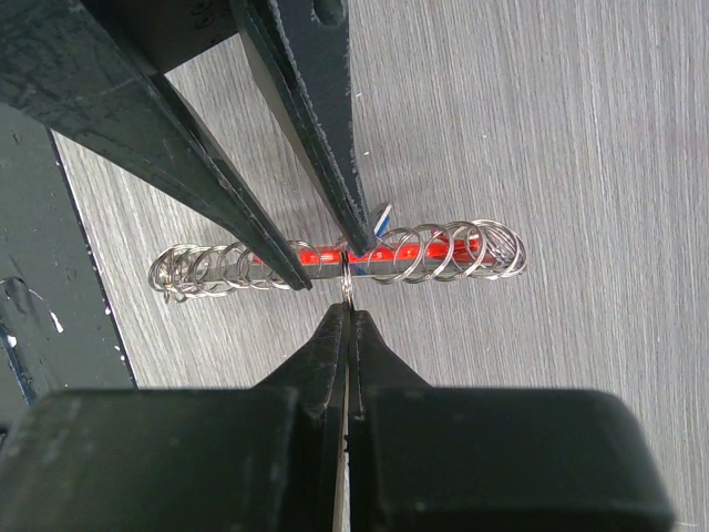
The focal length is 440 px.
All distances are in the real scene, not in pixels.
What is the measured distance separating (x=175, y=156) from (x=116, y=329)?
0.213 metres

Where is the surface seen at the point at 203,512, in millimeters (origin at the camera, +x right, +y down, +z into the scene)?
(-10, 16, 29)

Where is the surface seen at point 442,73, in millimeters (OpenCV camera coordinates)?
(53, -118, 265)

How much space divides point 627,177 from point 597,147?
3.3cm

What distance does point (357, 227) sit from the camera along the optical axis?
0.130 meters

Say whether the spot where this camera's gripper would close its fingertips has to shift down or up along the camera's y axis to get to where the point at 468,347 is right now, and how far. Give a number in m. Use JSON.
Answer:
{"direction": "down", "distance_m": 0.039}

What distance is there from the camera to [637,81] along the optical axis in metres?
0.287

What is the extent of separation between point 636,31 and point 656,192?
0.108 metres

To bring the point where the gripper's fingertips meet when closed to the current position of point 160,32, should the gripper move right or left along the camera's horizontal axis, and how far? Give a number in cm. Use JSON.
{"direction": "left", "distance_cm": 4.6}

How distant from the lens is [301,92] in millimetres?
93

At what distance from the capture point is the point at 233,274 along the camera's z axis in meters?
0.156

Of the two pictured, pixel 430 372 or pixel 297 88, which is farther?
pixel 430 372

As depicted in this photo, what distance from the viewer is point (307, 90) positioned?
9.3 centimetres

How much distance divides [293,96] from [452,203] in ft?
0.667

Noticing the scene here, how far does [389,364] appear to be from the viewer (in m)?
0.094

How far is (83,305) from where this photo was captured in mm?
257

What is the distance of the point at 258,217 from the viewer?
0.371 ft

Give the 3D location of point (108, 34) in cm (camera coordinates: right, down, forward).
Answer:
(-3.8, -3.5, 6.5)

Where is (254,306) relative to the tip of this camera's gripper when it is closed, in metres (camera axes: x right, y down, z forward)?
(-0.061, 0.008, 0.124)

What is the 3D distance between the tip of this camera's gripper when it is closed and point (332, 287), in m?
0.131

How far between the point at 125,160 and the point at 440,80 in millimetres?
225

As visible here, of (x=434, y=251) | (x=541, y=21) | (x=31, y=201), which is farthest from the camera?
(x=541, y=21)

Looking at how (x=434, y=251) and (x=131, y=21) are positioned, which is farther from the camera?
(x=434, y=251)

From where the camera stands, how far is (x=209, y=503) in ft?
0.096

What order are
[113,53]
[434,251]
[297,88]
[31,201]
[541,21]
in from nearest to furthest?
[113,53], [297,88], [434,251], [31,201], [541,21]
